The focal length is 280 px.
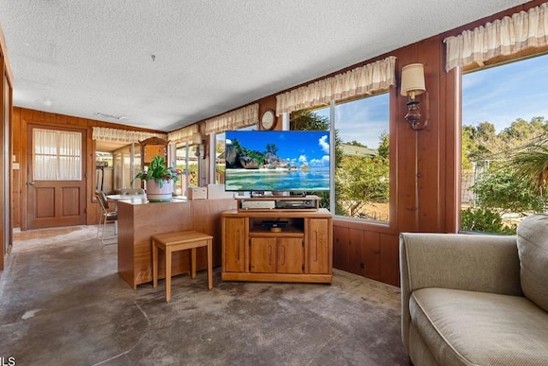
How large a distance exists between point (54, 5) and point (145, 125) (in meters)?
4.45

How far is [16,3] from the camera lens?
78.7 inches

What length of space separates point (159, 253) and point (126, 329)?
2.92 ft

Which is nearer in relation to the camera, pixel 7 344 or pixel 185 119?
pixel 7 344

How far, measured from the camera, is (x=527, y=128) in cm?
199

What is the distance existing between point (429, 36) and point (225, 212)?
7.94 feet

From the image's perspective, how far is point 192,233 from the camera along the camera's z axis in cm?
266

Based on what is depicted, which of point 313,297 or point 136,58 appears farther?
point 136,58

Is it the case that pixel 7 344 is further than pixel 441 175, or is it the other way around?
pixel 441 175

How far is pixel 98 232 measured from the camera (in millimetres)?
4757

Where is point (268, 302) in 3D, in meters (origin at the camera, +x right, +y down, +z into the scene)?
(-0.04, 0.96, 2.24)

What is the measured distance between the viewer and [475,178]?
7.47 feet

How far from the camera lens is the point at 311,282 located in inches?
103

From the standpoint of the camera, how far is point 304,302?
2245mm

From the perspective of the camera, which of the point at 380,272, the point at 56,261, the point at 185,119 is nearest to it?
the point at 380,272

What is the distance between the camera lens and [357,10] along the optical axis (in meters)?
1.97

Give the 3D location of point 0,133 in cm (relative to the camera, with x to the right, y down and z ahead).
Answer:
(-273, -49, 277)

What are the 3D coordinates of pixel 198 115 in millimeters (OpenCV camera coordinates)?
(-1479, -1317, 5385)

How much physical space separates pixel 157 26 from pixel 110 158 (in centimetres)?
637

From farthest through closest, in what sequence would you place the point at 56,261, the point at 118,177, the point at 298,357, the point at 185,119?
the point at 118,177 → the point at 185,119 → the point at 56,261 → the point at 298,357

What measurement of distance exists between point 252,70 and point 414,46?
1660mm

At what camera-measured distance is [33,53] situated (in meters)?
2.80

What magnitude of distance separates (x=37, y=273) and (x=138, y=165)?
151 inches
